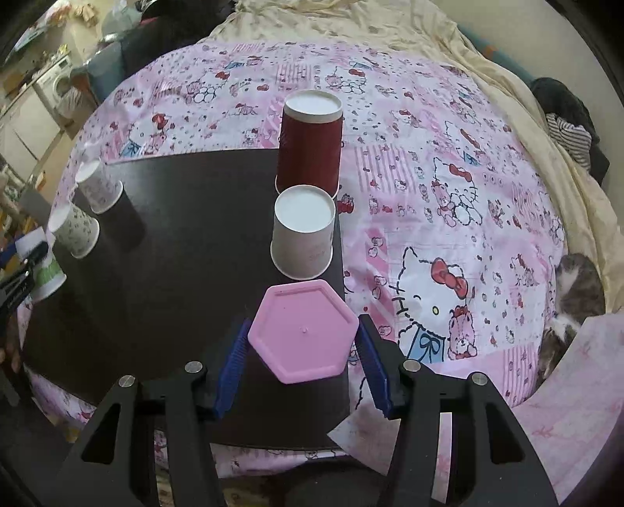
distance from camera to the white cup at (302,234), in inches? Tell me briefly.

Maybe 7.7 inches.

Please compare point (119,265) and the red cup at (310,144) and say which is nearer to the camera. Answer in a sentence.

The red cup at (310,144) is closer.

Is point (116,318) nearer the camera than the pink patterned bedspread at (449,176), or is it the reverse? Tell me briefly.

Point (116,318), I think.

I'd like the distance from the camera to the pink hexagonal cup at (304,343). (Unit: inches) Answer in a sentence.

I'd say 3.8 inches.

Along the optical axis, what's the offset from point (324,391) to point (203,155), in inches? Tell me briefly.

Approximately 5.1 inches.

